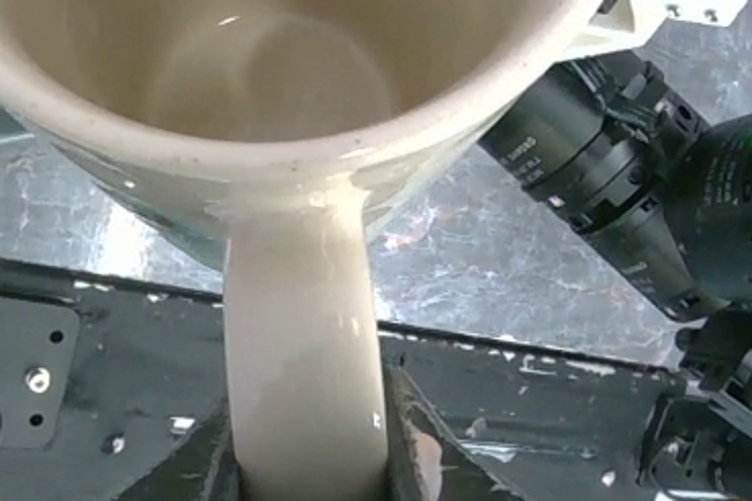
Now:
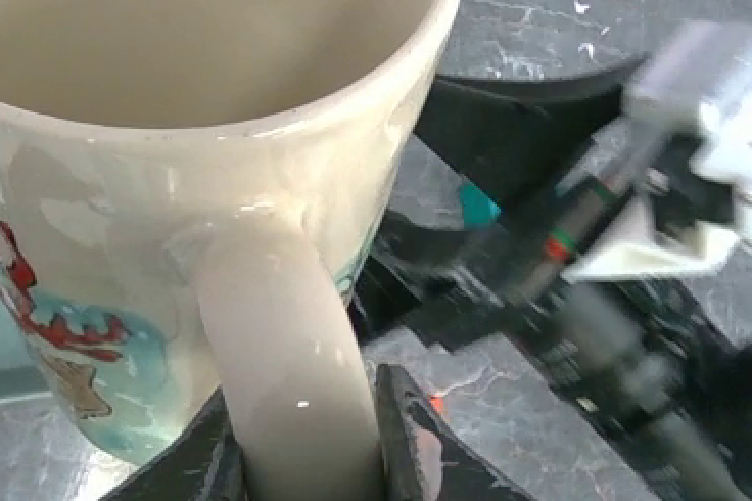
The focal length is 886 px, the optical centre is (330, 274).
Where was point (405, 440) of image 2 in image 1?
on the gripper
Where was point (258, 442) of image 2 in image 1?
moved
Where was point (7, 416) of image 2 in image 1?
out of view
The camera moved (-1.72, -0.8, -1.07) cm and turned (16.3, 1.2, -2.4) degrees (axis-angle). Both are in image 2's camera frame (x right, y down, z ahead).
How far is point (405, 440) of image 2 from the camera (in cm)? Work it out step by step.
In image 1: it moves with the camera, so can't triangulate
Estimated depth ≈ 10.9 cm
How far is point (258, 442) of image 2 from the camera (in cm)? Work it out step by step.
In image 1: it moved, so can't triangulate
Estimated depth ≈ 11.0 cm
